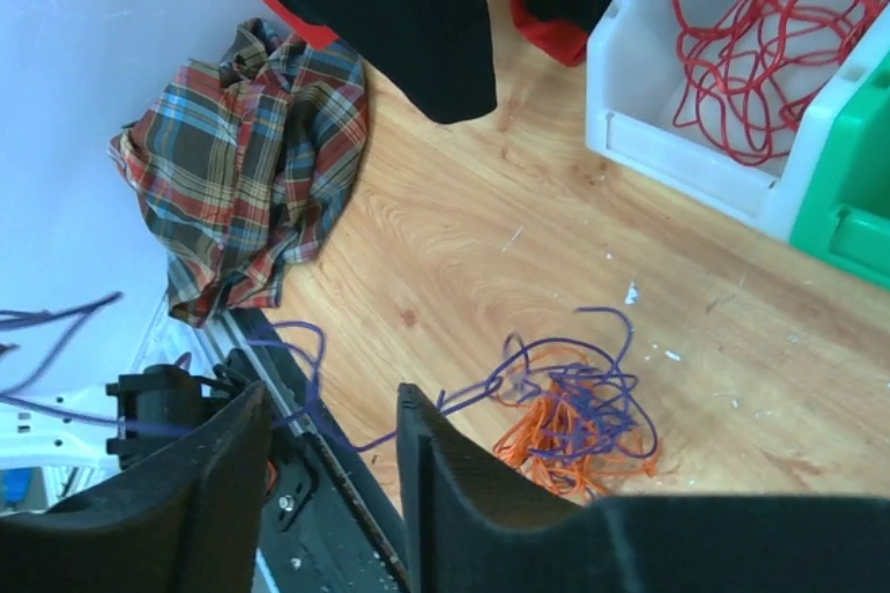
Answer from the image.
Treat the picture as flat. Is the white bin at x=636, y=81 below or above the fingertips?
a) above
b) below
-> a) above
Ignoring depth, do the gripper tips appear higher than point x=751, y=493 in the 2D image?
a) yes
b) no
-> a) yes
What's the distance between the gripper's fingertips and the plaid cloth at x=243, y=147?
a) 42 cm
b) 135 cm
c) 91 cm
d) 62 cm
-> a) 42 cm
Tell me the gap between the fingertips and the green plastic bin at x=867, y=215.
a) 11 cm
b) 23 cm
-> b) 23 cm
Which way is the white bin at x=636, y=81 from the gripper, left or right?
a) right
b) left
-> a) right
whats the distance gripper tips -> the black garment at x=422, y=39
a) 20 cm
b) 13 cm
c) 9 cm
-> a) 20 cm
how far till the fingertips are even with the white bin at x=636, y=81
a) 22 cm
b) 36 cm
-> a) 22 cm
